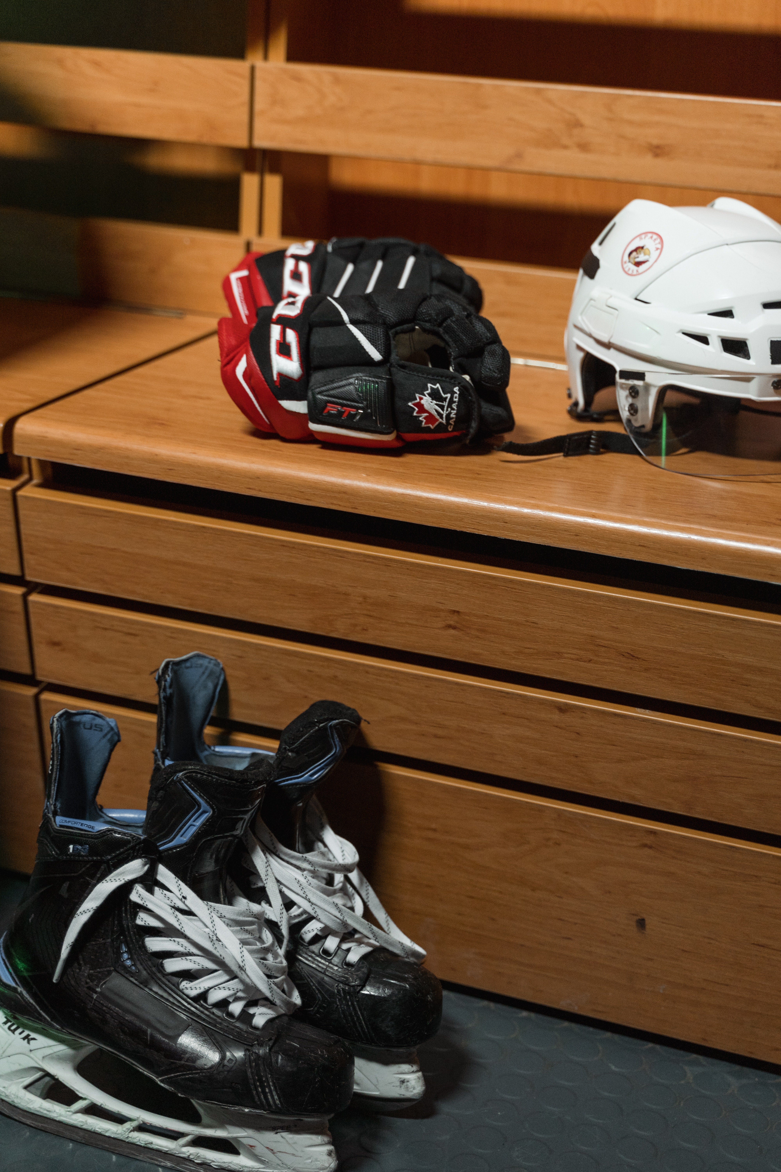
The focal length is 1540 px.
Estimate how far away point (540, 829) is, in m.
1.274
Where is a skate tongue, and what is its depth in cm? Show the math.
Location: (306, 765)
Edge pixels: (274, 833), (335, 701)
Apparent size = sqrt((335 - 274)^2 + (833 - 701)^2) = 145 px
Real size ≈ 11.6 cm
Distance = focal length * real size / apparent size = 1540 * 11.6 / 145 = 123.2 cm
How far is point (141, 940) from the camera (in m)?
1.183
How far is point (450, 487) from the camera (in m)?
1.224
